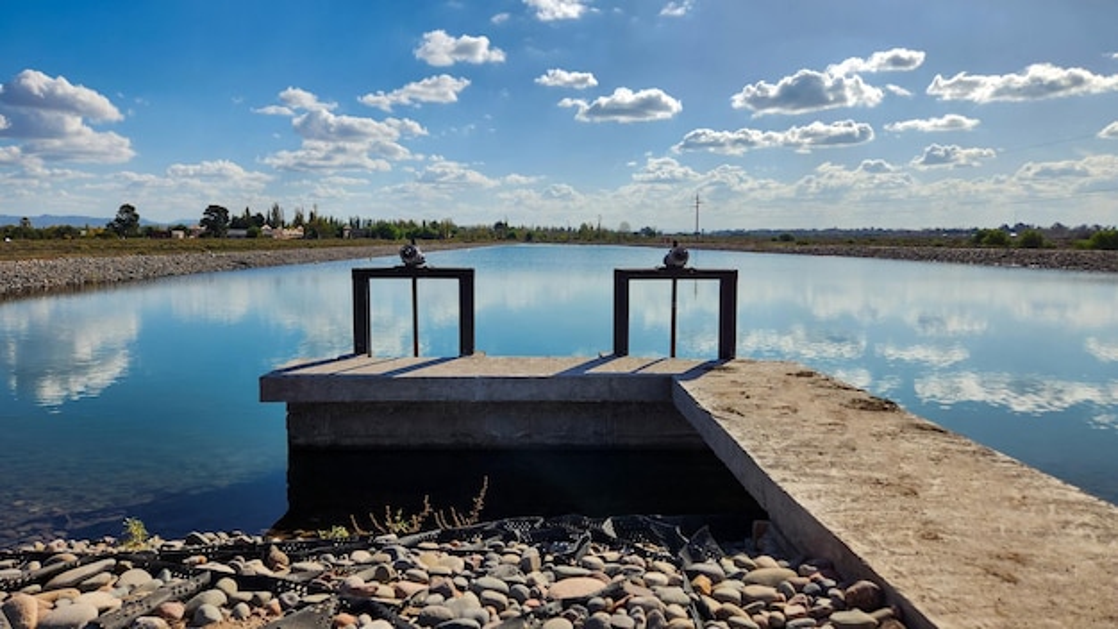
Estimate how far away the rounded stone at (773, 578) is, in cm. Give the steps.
Endpoints: (743, 577), (797, 577)
Physical size ≈ 31.3 cm
Size in the image = 797 - 743 = 54 px
Focal length ≈ 790 px
Distance = focal length · physical size / size in the image = 790 · 31.3 / 54 = 457.9 cm
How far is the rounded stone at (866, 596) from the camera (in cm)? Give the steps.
Endpoints: (843, 596), (885, 596)
Physical size ≈ 20.9 cm
Size in the image = 885 - 843 = 42 px
Distance = focal length · physical size / size in the image = 790 · 20.9 / 42 = 393.1 cm
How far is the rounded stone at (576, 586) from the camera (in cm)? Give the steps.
Endpoints: (547, 589), (606, 586)
Physical size ≈ 34.1 cm
Size in the image = √((606 - 547)² + (589 - 586)²) = 59 px
Distance = focal length · physical size / size in the image = 790 · 34.1 / 59 = 456.6 cm
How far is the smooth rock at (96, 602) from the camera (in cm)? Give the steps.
Endpoints: (74, 600), (122, 603)
Physical size ≈ 26.0 cm
Size in the image = √((122 - 74)² + (603 - 600)²) = 48 px
Distance = focal length · physical size / size in the image = 790 · 26.0 / 48 = 427.9 cm
